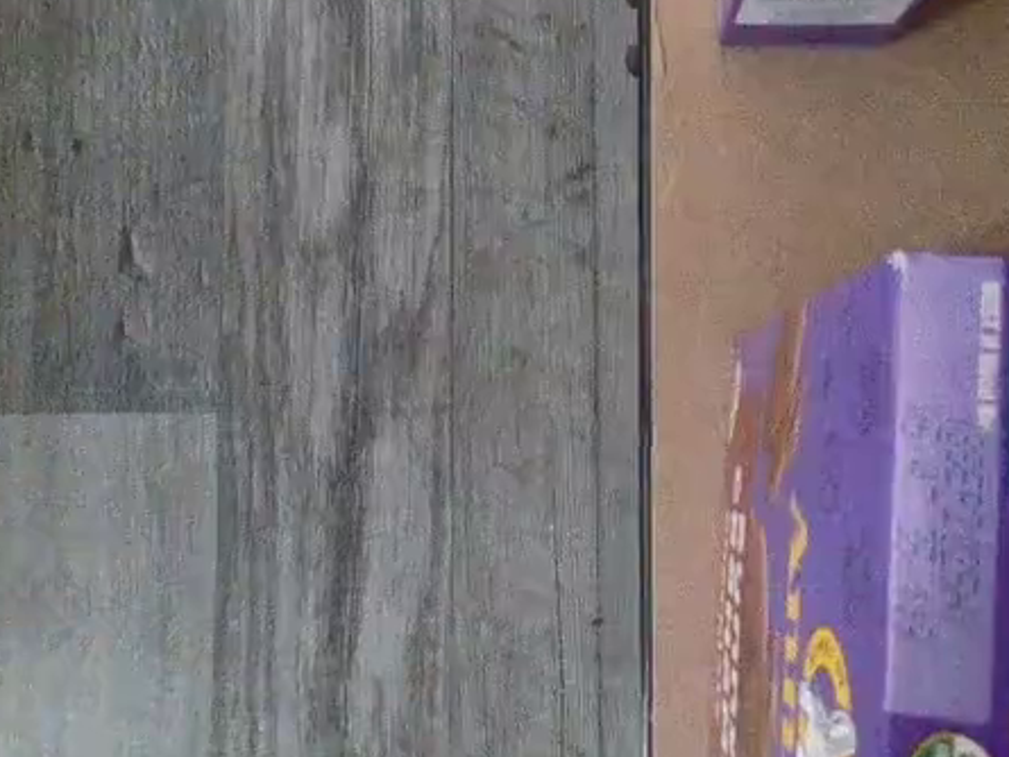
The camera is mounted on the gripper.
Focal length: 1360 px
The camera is 14.8 inches above the table.
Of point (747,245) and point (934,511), point (934,511) is higher.
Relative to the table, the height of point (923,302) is 7.9 inches.
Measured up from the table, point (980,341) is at 8.0 inches.
